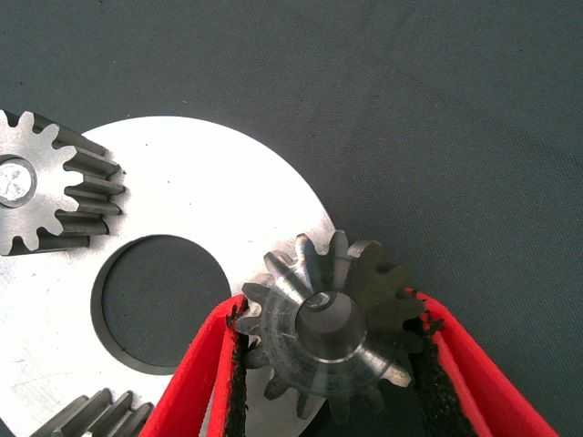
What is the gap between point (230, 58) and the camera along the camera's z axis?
0.455 feet

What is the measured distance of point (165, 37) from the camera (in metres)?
0.14

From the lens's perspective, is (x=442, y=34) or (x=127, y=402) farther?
(x=442, y=34)

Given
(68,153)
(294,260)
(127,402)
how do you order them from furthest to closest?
(127,402) → (68,153) → (294,260)

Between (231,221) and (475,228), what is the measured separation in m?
0.10

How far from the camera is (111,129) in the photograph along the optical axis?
127mm

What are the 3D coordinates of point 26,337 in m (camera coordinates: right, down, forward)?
(-0.096, 0.044, 0.123)

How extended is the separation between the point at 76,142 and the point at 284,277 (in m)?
0.08

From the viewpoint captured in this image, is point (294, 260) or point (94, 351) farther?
point (94, 351)

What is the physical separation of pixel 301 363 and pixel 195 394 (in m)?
0.02

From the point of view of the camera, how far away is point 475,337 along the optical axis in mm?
139

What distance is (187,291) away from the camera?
0.13 m

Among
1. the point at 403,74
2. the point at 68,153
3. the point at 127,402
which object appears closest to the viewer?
the point at 68,153

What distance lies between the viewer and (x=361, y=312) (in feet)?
0.25

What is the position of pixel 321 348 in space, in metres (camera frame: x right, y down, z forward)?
(0.005, 0.030, 0.077)

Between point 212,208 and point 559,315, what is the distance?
14.5cm

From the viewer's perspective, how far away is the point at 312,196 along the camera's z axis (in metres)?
0.13

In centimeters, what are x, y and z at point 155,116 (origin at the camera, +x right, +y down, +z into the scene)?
(-5.2, -3.5, 12.8)

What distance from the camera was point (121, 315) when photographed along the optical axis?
0.13 m

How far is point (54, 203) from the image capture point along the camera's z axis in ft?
0.32

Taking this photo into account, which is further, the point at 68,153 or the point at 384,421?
the point at 384,421

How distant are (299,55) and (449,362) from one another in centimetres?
12.1

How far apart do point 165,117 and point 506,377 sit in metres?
0.17
